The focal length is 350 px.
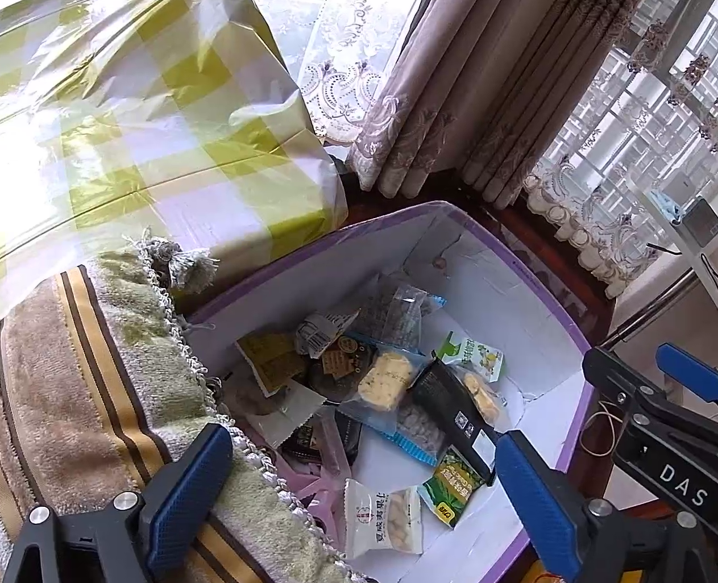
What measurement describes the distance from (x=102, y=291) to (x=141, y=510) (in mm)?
92

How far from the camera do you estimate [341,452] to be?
256mm

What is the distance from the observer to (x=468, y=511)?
0.26 m

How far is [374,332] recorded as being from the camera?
351 millimetres

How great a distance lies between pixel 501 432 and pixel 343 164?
1.12 metres

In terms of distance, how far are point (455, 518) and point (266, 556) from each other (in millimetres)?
240

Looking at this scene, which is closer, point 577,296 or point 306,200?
point 306,200

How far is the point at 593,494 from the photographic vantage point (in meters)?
0.80

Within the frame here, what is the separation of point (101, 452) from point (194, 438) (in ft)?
0.11

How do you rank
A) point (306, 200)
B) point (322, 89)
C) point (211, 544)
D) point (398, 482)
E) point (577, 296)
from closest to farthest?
point (211, 544), point (306, 200), point (398, 482), point (322, 89), point (577, 296)

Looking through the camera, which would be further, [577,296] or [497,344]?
[577,296]

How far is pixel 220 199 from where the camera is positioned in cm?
22.1

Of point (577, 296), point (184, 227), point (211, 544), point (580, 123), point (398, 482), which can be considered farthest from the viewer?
point (577, 296)

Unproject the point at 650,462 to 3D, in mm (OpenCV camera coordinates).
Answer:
(105, 57, 82)

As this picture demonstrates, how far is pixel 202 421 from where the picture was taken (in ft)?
0.36

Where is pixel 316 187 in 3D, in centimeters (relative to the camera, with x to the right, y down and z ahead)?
(-3.1, -7.8, 25.5)

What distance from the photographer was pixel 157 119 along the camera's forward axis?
25.0 cm

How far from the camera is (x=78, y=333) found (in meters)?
0.10

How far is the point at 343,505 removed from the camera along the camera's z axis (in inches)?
9.44

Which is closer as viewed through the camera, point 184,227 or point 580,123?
point 184,227

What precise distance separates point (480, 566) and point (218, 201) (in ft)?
0.99

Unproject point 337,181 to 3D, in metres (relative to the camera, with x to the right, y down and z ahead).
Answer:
(-0.017, -0.089, 0.273)

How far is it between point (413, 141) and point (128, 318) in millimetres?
1106
